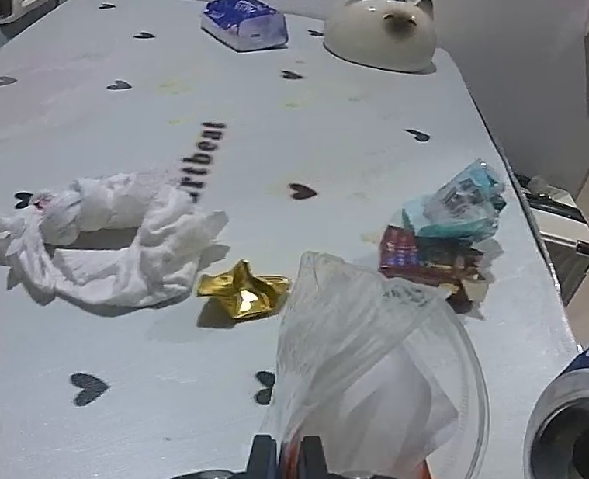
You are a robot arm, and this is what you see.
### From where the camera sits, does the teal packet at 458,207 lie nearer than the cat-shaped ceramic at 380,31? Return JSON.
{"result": true}

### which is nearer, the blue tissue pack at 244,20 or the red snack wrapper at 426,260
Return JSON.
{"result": "red snack wrapper"}

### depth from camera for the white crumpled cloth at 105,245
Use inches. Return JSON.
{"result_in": 17.2}

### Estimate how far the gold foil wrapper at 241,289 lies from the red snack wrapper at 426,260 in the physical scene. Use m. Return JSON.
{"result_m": 0.157}

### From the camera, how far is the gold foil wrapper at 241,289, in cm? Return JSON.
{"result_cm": 40.7}

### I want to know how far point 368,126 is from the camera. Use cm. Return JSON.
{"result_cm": 69.1}

